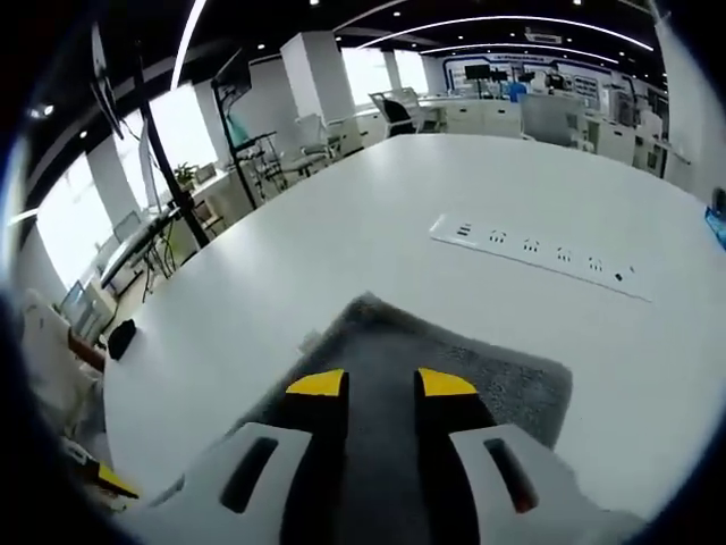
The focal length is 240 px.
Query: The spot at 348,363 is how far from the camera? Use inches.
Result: 6.5 inches
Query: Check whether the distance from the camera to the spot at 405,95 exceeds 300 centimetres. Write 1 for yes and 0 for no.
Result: 0
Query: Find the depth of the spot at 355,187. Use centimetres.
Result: 46.4 centimetres
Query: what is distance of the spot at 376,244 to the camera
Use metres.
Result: 0.291 metres
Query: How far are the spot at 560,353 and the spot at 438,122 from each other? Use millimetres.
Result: 2779 millimetres
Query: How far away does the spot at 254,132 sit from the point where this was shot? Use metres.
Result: 3.436 metres
